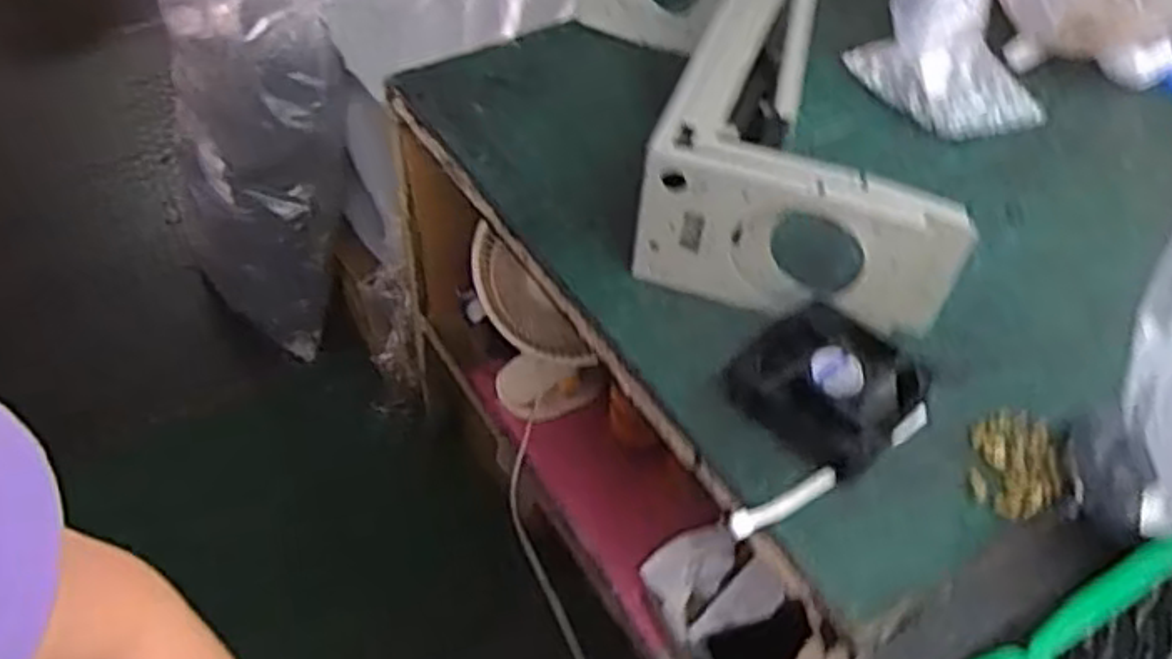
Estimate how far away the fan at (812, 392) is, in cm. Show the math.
Edge pixels: (757, 334), (901, 441)
True size ≈ 14.9 cm
Size in the image = √((901 − 757)² + (441 − 334)²) = 179 px
Focal length ≈ 930 px
Depth = focal length × true size ÷ size in the image = 930 × 14.9 ÷ 179 = 77.4 cm
